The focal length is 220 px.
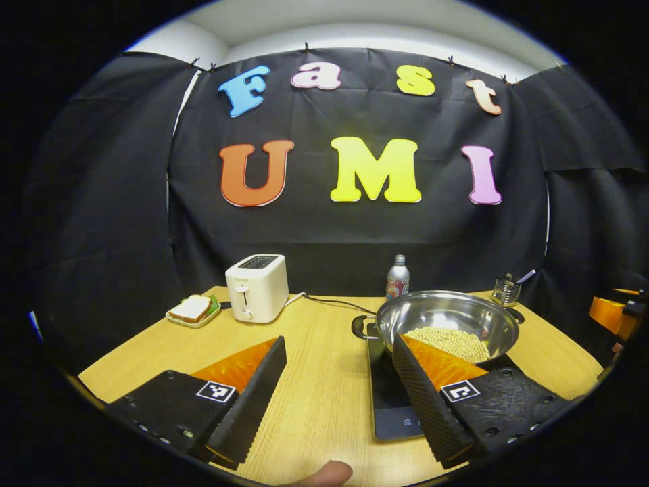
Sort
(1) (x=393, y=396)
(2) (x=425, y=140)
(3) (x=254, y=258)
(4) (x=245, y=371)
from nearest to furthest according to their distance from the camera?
(4) (x=245, y=371) → (1) (x=393, y=396) → (3) (x=254, y=258) → (2) (x=425, y=140)

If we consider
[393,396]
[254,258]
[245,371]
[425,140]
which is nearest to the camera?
[245,371]

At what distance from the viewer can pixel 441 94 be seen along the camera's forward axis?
700mm

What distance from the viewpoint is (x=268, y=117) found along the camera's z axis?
75.8cm

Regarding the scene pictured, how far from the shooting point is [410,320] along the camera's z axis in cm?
38.4

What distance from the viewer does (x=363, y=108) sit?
29.68 inches

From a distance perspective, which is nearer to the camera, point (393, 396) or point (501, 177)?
point (393, 396)

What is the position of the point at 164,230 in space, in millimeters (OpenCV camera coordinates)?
(-684, -63, 734)

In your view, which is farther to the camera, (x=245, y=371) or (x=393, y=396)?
(x=393, y=396)

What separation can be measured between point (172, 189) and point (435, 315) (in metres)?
1.100

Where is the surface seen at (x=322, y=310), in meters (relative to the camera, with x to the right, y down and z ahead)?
(-0.008, 0.222, 0.602)

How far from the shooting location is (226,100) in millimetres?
733

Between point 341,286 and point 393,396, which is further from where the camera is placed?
point 341,286

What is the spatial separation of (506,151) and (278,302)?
3.809 ft

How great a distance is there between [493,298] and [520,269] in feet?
1.066

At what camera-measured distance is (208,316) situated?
50.9cm

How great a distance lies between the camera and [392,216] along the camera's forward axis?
786 millimetres

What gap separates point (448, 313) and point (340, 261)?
488 mm

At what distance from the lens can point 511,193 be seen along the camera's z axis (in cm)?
64.8

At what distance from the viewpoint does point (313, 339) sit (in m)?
0.462

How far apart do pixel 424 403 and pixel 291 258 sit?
779 millimetres

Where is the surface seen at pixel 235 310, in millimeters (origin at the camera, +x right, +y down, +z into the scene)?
(-238, 197, 513)

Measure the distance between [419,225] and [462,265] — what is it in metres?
0.260
